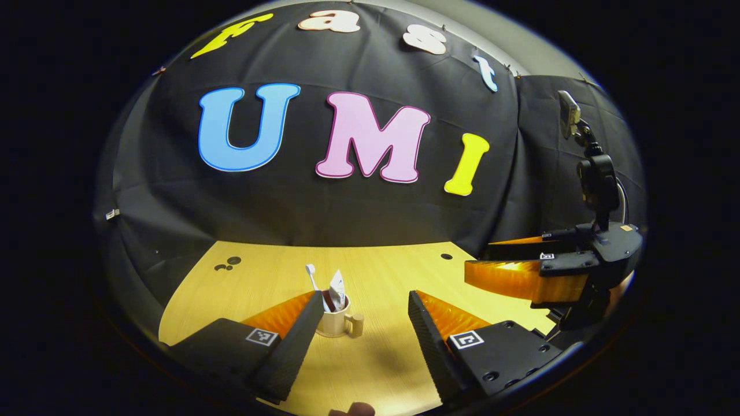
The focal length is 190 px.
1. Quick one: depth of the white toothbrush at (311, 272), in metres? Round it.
0.34 m
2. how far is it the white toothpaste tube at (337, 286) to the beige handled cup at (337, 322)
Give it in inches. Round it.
4 in
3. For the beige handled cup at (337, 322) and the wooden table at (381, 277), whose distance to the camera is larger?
the wooden table
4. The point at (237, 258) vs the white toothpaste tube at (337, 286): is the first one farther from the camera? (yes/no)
yes
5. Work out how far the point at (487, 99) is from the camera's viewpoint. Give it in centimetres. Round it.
56 cm
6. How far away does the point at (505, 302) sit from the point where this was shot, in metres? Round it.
0.47 m
